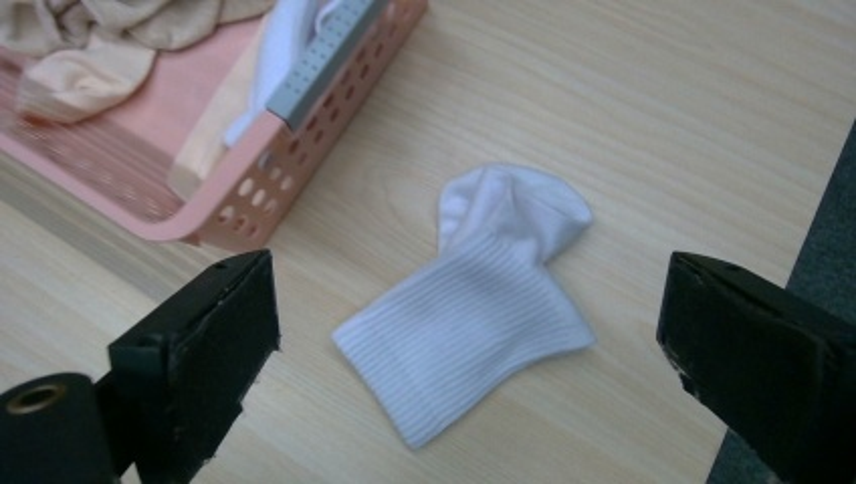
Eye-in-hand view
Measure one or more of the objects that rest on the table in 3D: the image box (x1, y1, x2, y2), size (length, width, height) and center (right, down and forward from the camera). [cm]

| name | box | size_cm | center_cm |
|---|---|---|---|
| white sock | [333, 163, 594, 448] | [14.3, 10.2, 3.5] | [2.4, 2.1, 21.7] |

